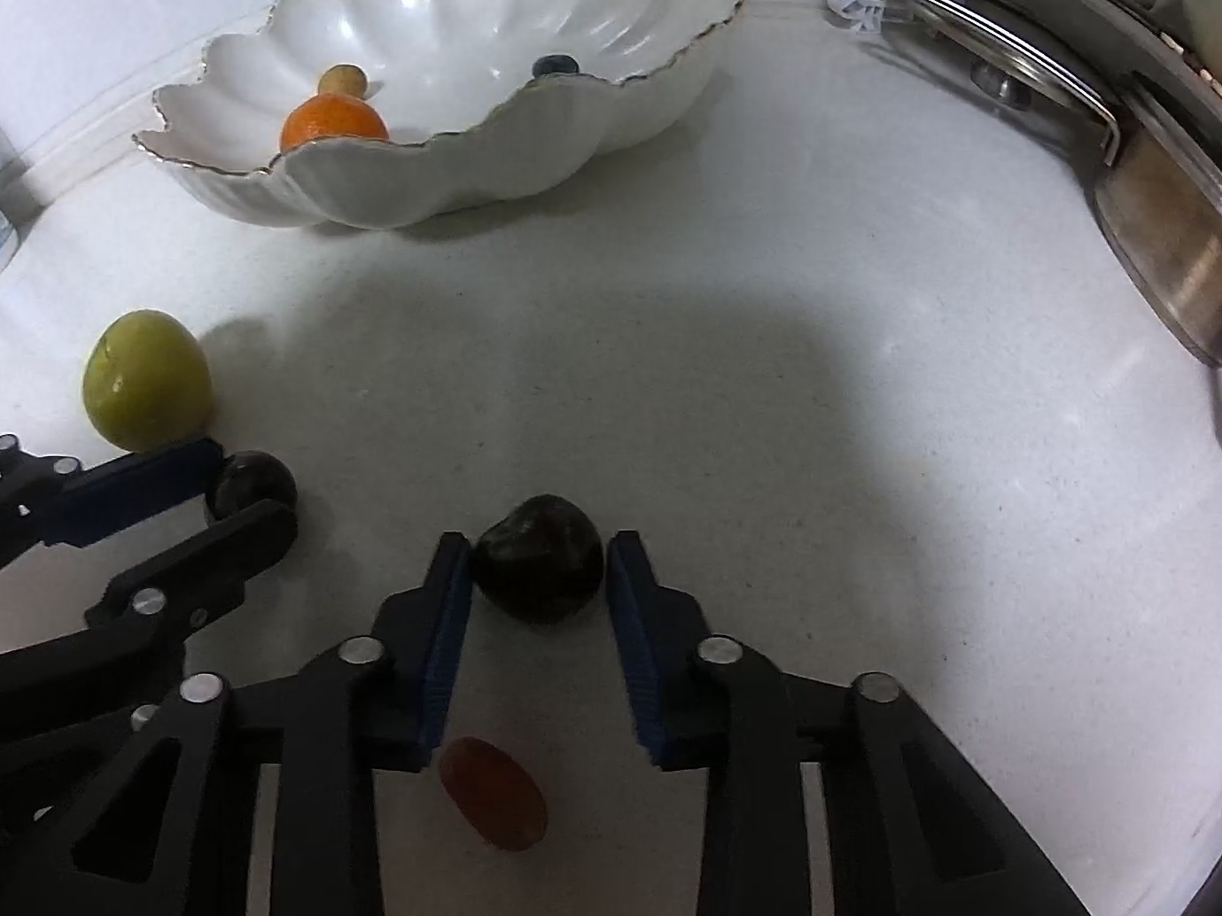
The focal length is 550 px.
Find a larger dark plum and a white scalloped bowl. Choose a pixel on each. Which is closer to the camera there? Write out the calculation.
Larger dark plum: at (538, 565), depth ≈ 11.1 cm
White scalloped bowl: at (449, 34), depth ≈ 28.7 cm
Compare the depths: 11.1 < 28.7
Closer: larger dark plum
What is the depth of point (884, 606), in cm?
11.3
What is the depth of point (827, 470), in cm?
13.5
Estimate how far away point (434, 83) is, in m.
0.263
